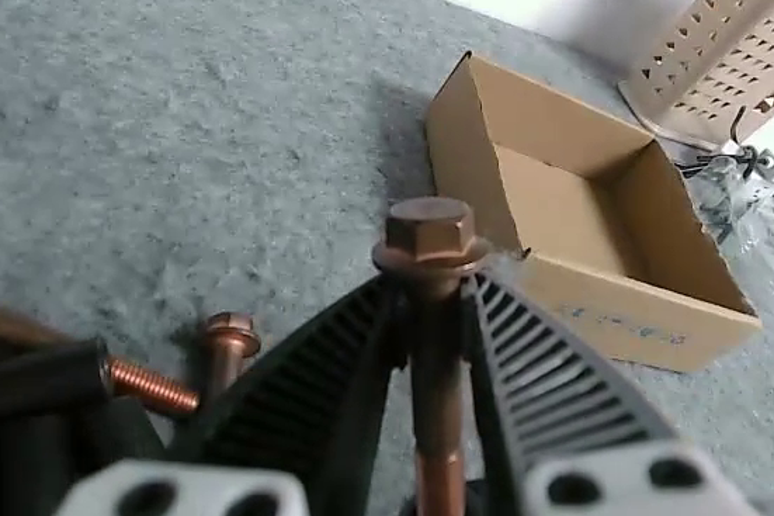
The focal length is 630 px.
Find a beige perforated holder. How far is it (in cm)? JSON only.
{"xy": [750, 44], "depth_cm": 54.1}
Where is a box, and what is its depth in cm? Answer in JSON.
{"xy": [572, 190], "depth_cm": 41.3}
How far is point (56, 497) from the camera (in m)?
0.15
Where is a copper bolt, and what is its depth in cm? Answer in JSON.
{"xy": [232, 339], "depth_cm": 20.4}
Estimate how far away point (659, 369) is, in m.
0.33
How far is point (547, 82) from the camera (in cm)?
52.5
